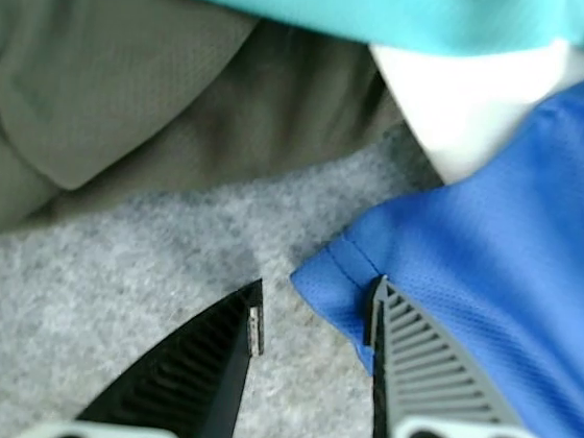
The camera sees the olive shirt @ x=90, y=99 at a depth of 9 cm.
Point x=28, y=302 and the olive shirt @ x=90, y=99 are 5 cm apart.
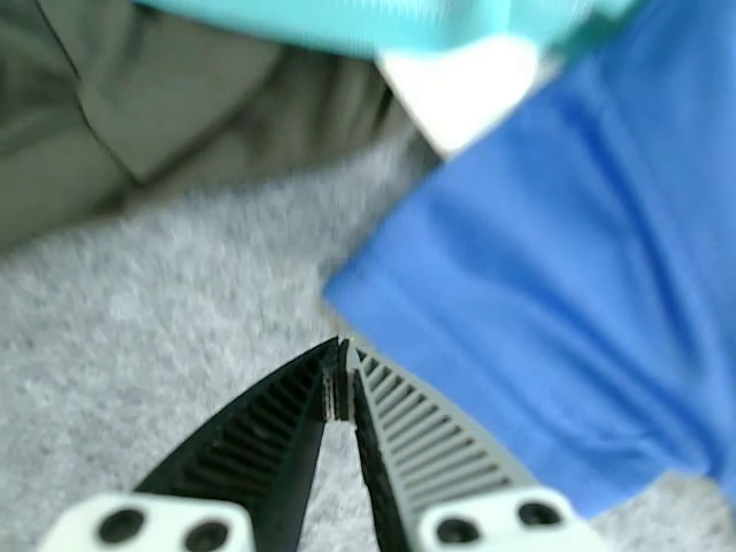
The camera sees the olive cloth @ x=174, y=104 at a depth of 13 cm.
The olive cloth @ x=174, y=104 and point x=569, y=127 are 11 cm apart.
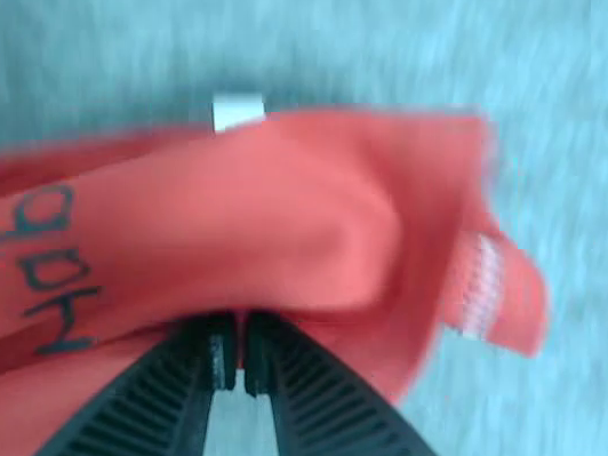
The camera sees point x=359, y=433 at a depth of 9 cm.
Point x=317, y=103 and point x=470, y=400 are 10 cm apart.
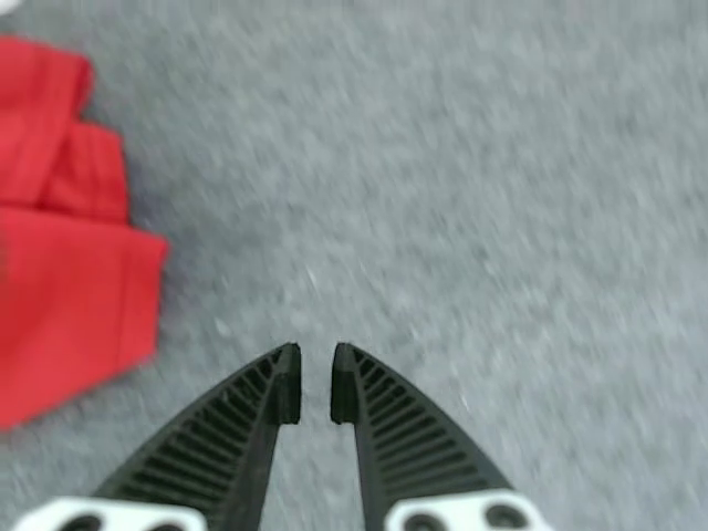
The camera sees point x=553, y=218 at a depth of 26 cm.
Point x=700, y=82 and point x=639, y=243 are 10 cm apart.
